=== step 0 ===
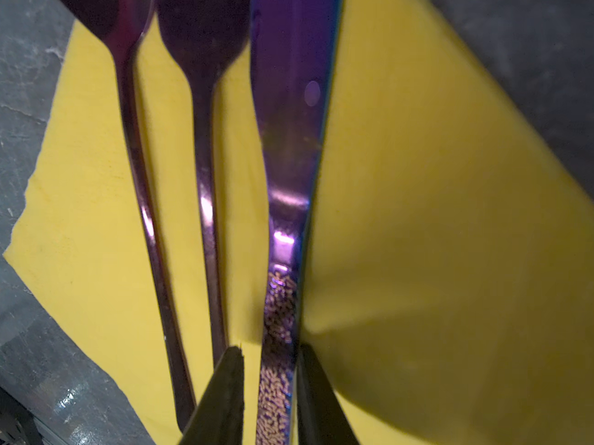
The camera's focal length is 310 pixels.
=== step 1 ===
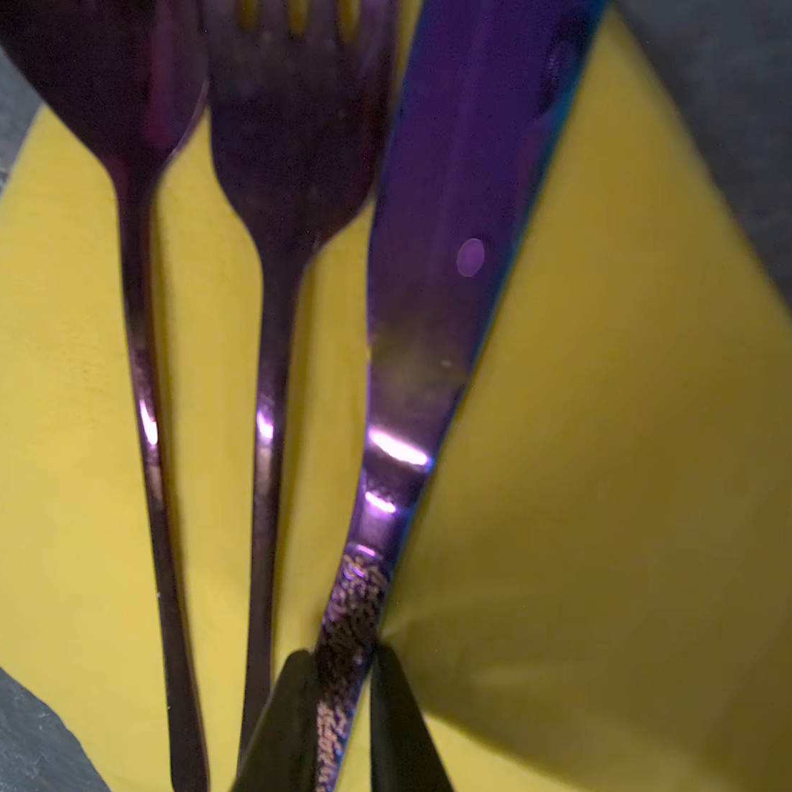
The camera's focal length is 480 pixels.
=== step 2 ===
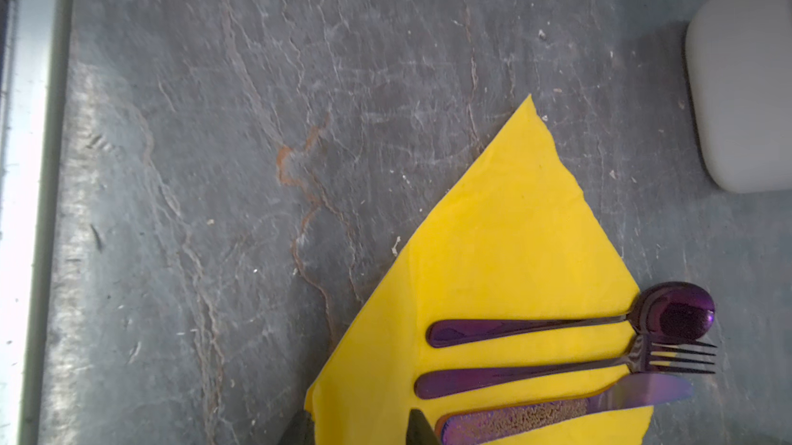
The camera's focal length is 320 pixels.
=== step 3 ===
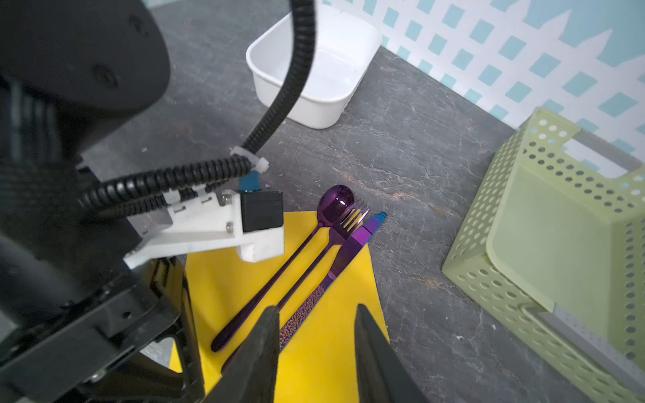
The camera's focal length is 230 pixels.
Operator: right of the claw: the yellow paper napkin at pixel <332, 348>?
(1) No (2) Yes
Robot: 2
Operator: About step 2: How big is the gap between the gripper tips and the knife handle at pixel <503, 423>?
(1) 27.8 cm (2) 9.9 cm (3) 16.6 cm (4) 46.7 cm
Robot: 2
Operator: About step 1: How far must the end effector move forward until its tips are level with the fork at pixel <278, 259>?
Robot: 1.0 cm
